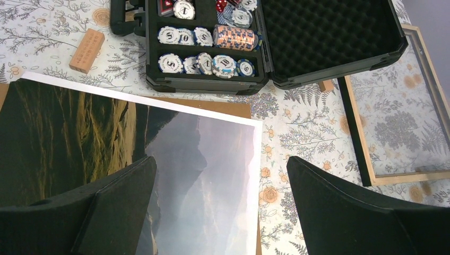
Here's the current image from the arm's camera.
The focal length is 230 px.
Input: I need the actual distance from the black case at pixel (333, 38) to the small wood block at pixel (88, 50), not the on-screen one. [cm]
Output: ~41.1 centimetres
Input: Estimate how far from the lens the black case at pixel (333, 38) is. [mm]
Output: ~394 millimetres
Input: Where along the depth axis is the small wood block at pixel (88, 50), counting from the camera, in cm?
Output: ~36.4 centimetres
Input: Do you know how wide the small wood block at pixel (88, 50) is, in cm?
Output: ~2.9 centimetres
